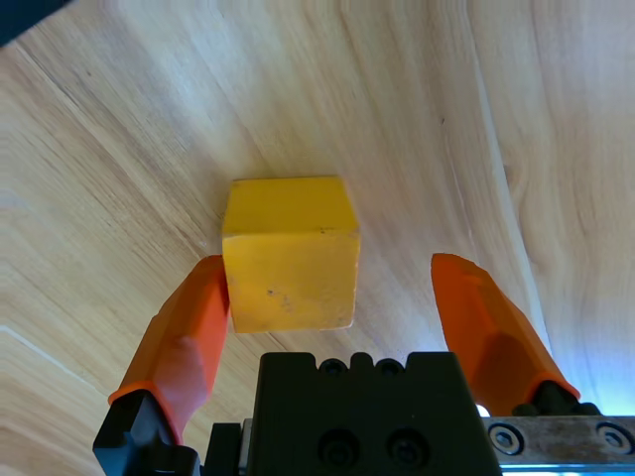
**I want to know how far the yellow cube @ (290, 252) is from the camera. (in centimeters)**
It's roughly 11.2 cm from the lens.

**does the spot at (306, 443) exceed 4 cm in distance from the camera
True or false?**
true

**What's the range from the camera to the spot at (75, 269)? (in centimeters)**
The spot at (75, 269) sits about 15.7 cm away.

**How far would I have to move to get from the yellow cube @ (290, 252) to the spot at (66, 14) in a straight line? (in centimeters)**
I'd say 9.3 cm.

